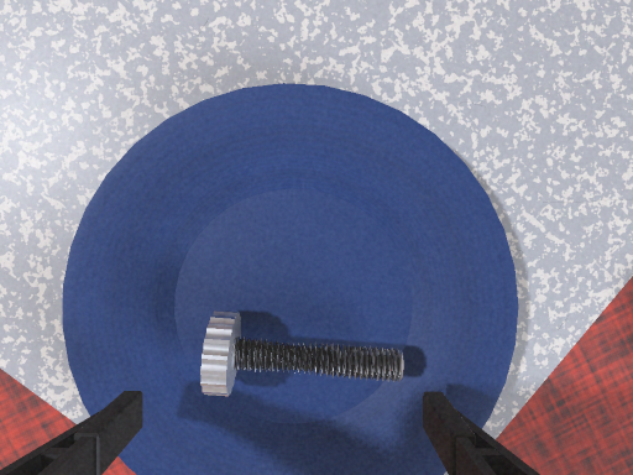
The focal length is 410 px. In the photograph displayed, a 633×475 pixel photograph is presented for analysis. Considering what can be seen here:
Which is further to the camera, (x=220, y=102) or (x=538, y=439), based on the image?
(x=538, y=439)

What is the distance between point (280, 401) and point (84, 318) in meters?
0.079

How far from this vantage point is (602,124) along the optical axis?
0.163 m

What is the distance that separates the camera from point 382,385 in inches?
6.41

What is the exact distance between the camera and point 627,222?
0.165 meters

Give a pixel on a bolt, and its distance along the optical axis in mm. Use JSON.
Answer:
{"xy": [263, 355], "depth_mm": 143}

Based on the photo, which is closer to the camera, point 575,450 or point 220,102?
point 220,102

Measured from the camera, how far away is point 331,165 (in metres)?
0.152

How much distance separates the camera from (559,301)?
6.57 inches

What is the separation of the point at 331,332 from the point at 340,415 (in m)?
0.034

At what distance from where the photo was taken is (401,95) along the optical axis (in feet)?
0.525

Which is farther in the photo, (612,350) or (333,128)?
(612,350)

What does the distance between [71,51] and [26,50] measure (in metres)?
0.017

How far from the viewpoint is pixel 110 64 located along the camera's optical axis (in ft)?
0.514

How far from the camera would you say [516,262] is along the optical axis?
6.51 inches

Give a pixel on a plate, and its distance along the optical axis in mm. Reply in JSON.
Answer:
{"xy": [297, 264], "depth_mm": 159}

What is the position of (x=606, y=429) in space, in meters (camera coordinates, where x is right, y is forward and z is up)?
(0.121, 0.172, -0.080)

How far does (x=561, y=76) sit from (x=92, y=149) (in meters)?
0.185

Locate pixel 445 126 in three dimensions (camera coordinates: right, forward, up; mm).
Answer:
(51, 161, 43)
